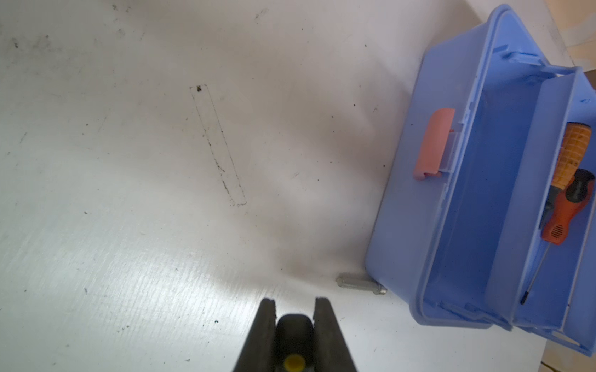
Query: Order the small metal cylinder at pixel 360,283 and the black-and-yellow screwdriver at pixel 293,333 by distance to the camera: which is closest?
Result: The black-and-yellow screwdriver.
Query: Order the surface at 381,336 and the pink latch at pixel 434,144 by distance to the camera: which is closest?
Result: The pink latch at pixel 434,144.
Query: Order the surface at 215,140 and the surface at 444,341 by distance to the camera: which is closest?
Result: The surface at 215,140.
Query: Order the surface at 424,13 and the surface at 514,348 by distance to the camera: which is closest?
Result: The surface at 424,13.
Query: Order the surface at 381,357 and the surface at 326,36 by distance to the camera: which is closest?
Result: The surface at 326,36.
